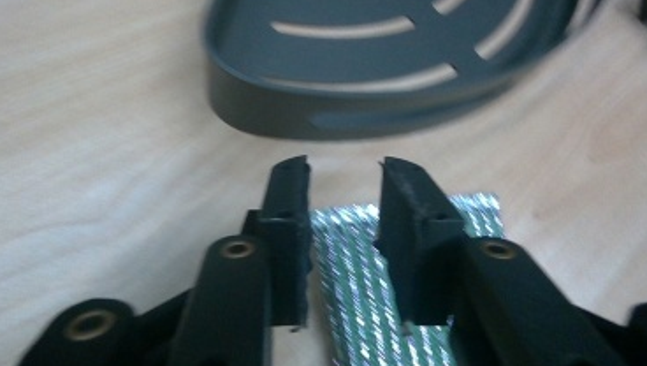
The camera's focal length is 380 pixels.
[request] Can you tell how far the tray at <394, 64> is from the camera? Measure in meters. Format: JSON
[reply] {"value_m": 0.218}
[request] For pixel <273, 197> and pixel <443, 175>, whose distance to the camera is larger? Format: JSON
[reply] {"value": "pixel <443, 175>"}
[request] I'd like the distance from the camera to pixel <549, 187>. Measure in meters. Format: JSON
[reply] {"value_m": 0.208}
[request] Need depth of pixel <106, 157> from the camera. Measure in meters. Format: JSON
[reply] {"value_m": 0.165}
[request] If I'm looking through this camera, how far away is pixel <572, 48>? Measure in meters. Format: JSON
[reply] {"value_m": 0.257}
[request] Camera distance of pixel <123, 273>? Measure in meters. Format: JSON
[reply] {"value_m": 0.148}
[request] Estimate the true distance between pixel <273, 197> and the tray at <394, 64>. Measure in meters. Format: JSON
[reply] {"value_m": 0.160}
